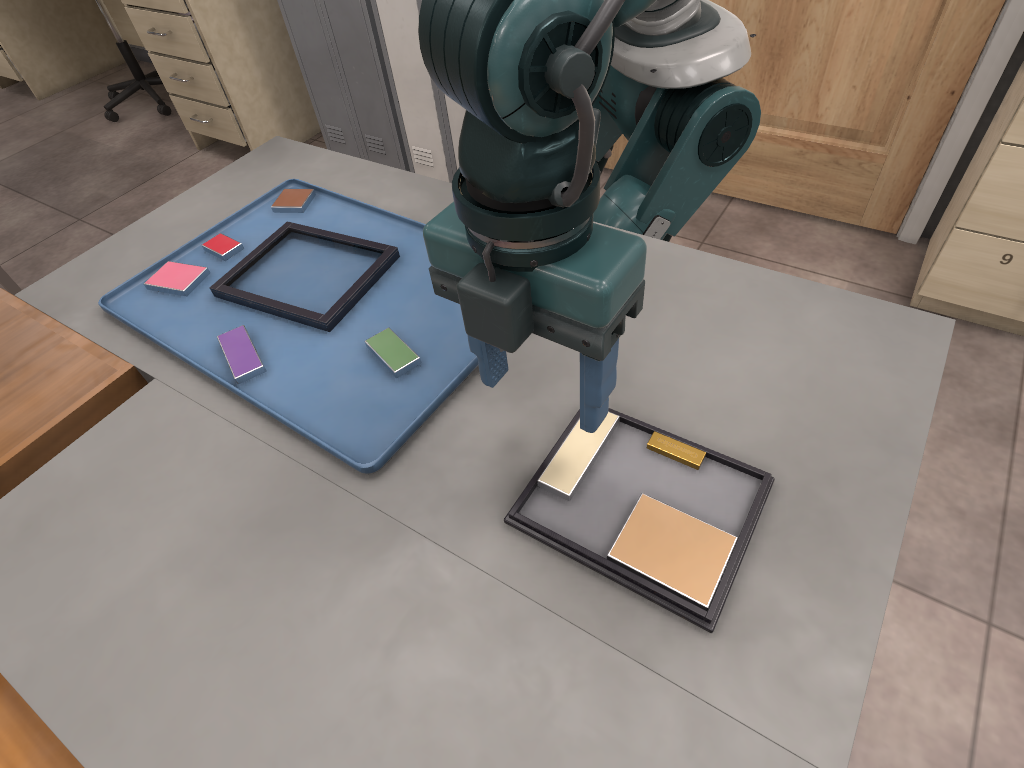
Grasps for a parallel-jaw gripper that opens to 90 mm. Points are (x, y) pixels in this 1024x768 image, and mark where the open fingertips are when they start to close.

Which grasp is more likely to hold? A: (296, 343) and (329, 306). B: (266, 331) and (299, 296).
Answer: B

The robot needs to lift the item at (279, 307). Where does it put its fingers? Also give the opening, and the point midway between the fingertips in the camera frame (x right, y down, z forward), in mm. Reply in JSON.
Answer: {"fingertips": [[257, 327], [287, 294]], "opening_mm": 48, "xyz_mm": [-226, -70, 564]}

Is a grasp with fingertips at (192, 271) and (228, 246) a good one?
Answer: No

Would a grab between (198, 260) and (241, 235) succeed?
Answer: Yes

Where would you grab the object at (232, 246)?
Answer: [[205, 261], [241, 237]]

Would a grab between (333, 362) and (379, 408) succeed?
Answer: No

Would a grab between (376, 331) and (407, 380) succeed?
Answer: Yes

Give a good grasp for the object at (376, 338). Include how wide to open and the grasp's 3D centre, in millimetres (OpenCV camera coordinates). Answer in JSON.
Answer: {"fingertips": [[369, 368], [416, 340]], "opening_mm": 48, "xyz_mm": [-102, -25, 512]}

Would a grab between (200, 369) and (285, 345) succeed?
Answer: No

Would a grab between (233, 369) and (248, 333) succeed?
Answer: No

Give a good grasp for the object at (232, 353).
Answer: [[215, 367], [269, 343]]

